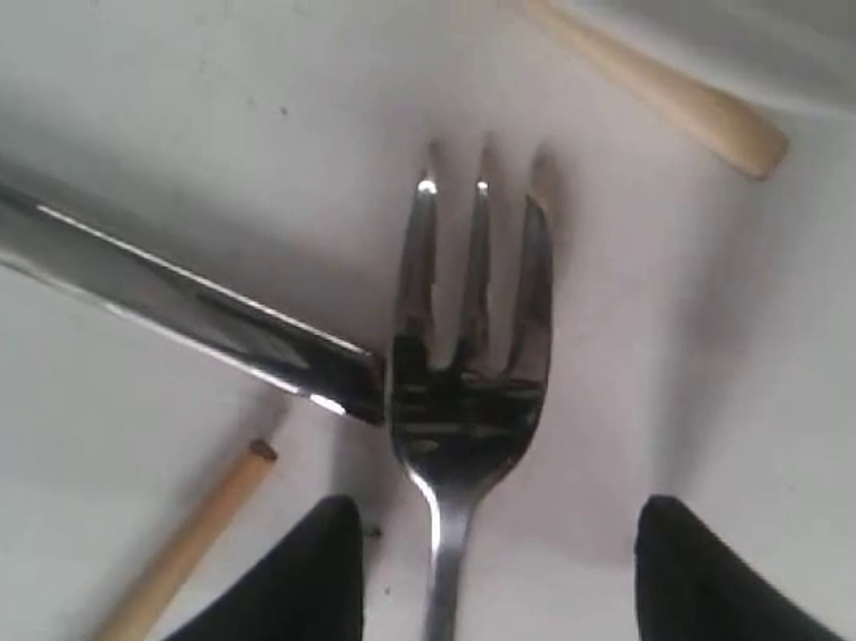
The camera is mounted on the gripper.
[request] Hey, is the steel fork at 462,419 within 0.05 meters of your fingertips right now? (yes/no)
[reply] Yes.
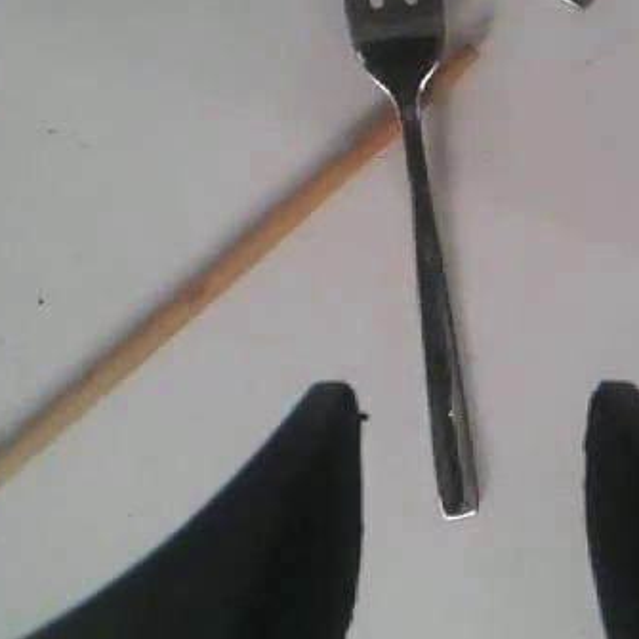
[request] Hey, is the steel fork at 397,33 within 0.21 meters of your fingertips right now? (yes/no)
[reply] Yes.
